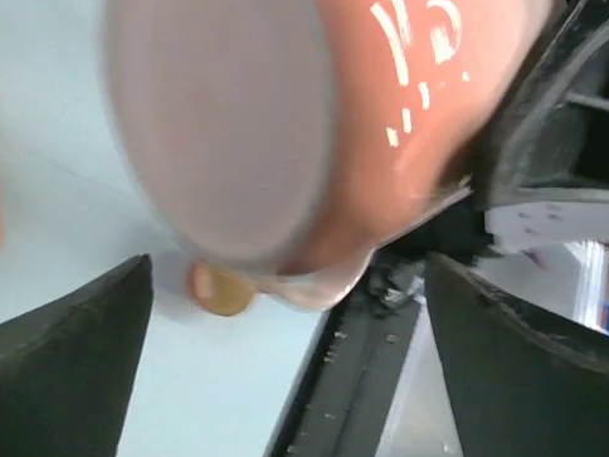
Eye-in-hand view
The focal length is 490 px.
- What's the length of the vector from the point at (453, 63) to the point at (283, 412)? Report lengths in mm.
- Roughly 498 mm in a straight line.
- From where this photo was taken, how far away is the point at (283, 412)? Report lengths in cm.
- The point at (283, 412) sits about 53.2 cm away.
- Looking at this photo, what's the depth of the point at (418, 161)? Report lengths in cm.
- Looks like 9.3 cm.
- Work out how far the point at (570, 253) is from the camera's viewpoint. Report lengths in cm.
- The camera is 96.0 cm from the point at (570, 253).
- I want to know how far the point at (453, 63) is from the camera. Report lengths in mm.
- 92 mm or so.
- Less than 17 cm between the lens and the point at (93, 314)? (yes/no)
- Yes.
